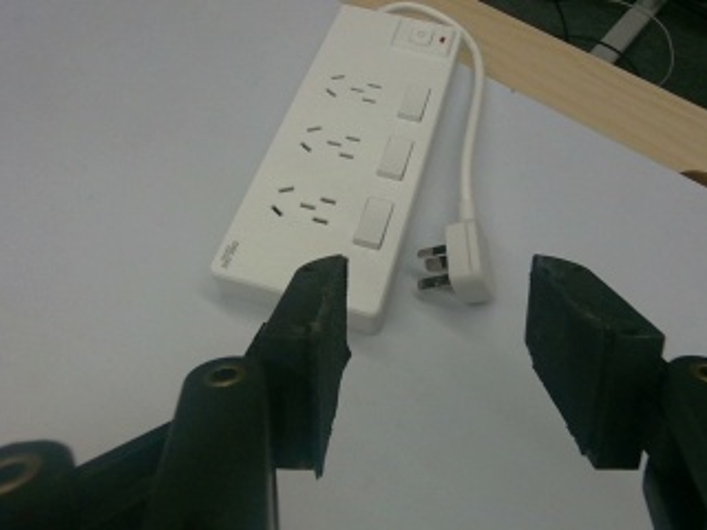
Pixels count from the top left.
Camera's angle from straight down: 28°
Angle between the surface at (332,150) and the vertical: 88°
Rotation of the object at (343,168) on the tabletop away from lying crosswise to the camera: 74°
